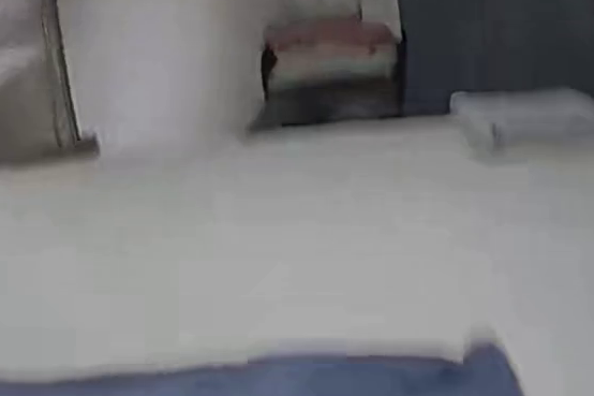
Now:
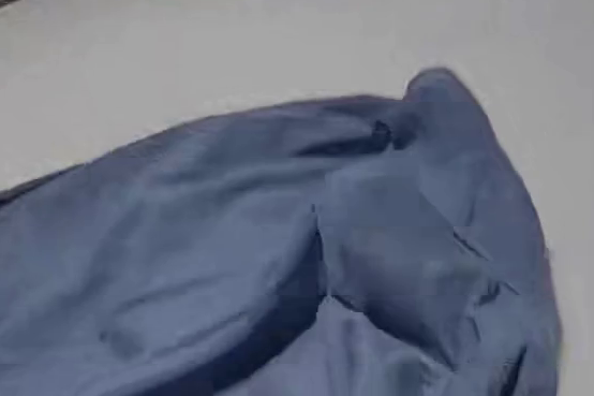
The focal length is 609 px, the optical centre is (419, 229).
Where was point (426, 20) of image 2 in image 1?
[469, 271]
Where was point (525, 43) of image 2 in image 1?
[554, 308]
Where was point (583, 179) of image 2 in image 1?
out of view
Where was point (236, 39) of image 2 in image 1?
[313, 264]
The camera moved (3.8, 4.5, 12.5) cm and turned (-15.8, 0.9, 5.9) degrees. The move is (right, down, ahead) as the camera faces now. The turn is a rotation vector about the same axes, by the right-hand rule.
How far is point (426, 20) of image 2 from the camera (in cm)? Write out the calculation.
Match in image 1: (469, 271)
Lens distortion: too large to triangulate
Estimated depth ≈ 50.8 cm
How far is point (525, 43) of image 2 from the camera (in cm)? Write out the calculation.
Match in image 1: (554, 308)
Lens distortion: too large to triangulate
Estimated depth ≈ 44.4 cm
